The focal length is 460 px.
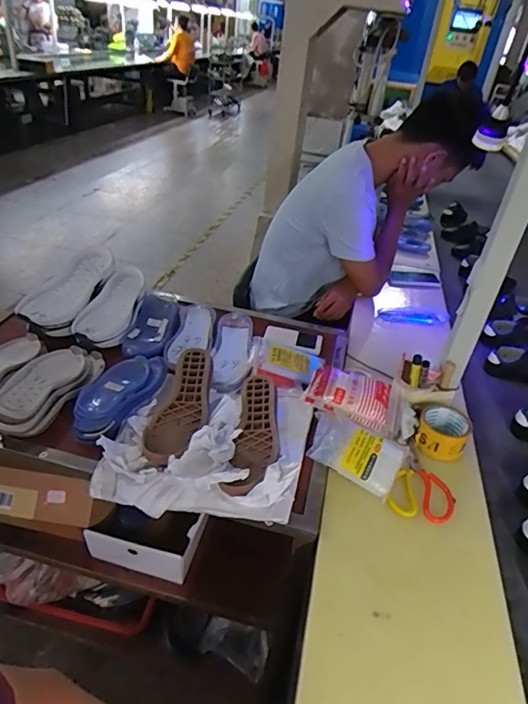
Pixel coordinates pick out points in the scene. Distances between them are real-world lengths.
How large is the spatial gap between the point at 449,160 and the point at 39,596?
1.408 metres

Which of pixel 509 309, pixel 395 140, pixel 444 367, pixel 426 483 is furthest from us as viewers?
pixel 509 309

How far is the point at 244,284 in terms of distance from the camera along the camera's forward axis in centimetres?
144.2

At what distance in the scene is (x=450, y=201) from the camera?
6.674 feet

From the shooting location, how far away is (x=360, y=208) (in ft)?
3.806

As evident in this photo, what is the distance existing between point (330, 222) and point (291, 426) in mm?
599

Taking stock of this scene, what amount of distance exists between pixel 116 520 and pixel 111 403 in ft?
1.050

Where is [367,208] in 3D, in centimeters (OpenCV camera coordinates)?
(25.9, -35.9, 115.9)

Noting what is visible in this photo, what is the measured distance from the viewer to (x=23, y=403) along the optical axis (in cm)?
74.4

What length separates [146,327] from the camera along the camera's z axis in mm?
1035

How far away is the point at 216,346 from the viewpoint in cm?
102.5

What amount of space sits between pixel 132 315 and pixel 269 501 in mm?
546

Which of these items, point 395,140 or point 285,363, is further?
point 395,140

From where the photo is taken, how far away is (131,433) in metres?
0.801

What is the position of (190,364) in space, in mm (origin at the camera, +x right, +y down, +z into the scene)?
(-145, 25, 912)

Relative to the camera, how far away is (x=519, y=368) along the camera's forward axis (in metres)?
1.141

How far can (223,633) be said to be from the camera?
1075 mm

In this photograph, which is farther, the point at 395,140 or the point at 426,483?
the point at 395,140

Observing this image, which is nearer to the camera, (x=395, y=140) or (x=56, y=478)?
(x=56, y=478)

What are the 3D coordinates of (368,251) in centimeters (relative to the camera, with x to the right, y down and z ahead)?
(27.9, -27.0, 124.5)

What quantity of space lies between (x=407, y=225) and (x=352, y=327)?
2.468 ft

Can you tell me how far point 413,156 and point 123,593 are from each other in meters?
1.251

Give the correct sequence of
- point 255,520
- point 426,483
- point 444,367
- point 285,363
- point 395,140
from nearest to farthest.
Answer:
point 255,520
point 426,483
point 444,367
point 285,363
point 395,140
